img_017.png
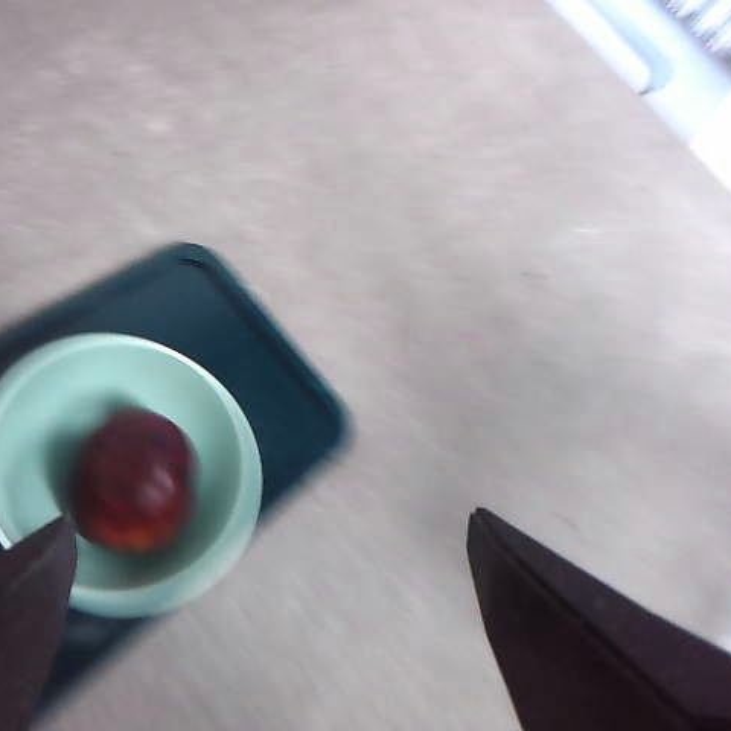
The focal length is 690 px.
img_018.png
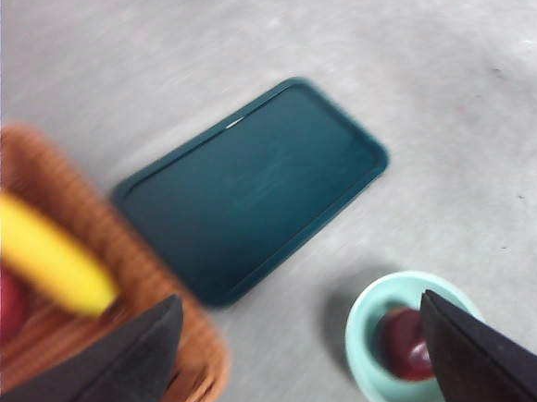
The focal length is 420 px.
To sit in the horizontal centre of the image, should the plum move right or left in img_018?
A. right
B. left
B. left
